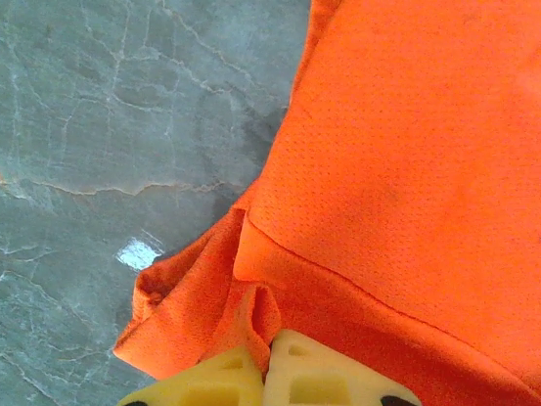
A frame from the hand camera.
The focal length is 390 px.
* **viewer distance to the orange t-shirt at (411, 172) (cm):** 13
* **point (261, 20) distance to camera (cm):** 13
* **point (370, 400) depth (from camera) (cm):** 6
